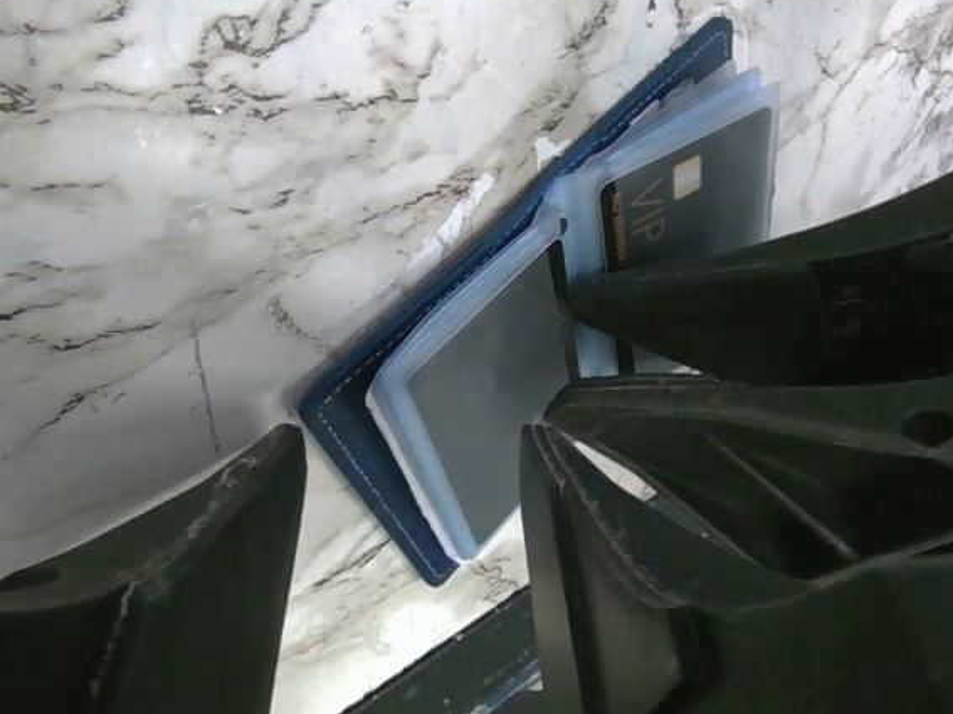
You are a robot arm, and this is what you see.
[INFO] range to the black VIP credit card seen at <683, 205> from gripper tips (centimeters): 11
